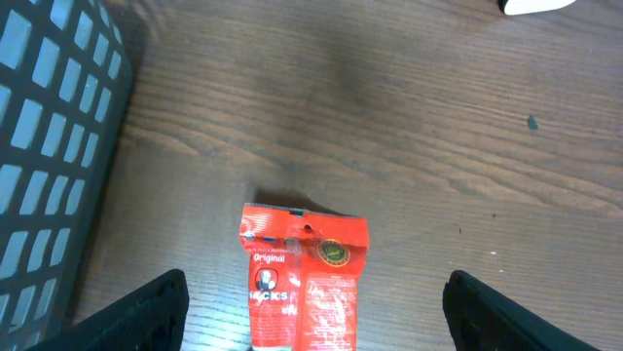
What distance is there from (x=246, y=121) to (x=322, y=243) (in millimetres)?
135

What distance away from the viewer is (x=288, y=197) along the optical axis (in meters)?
0.294

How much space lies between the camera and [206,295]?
0.903 feet

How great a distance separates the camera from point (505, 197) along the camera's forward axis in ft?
1.015

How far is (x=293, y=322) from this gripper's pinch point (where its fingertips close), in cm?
16.4

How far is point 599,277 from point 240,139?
37.1 centimetres

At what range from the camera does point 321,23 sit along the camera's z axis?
324 millimetres

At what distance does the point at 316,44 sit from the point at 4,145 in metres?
0.256

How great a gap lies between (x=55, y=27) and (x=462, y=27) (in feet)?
1.161

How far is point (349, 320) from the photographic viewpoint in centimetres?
25.1

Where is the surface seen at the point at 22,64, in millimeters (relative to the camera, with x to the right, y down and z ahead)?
(-150, -57, 162)

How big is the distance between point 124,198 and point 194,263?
0.087 meters

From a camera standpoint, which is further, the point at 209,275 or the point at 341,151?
the point at 341,151

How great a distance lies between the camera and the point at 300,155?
30.1 cm

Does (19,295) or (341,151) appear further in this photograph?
(341,151)

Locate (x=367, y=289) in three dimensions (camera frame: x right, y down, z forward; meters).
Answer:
(0.049, 0.102, 0.286)

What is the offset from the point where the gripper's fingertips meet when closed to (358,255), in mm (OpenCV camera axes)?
(39, 34, 172)

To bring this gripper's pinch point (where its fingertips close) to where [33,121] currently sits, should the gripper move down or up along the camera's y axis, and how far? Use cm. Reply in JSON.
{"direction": "up", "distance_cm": 6.4}

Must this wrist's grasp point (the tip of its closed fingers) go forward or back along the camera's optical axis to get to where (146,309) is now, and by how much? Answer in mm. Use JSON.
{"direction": "back", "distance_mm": 18}

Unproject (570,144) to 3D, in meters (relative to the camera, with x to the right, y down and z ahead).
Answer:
(0.266, -0.032, 0.324)

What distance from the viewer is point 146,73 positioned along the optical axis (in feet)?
0.993

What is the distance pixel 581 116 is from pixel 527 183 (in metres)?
0.100

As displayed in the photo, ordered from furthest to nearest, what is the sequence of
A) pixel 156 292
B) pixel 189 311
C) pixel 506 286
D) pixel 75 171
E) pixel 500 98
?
pixel 500 98 > pixel 506 286 > pixel 189 311 > pixel 75 171 > pixel 156 292

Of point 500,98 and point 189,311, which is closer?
point 189,311

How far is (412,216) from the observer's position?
0.300 metres

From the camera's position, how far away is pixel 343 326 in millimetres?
249

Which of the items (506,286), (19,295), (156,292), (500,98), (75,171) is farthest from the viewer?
(500,98)
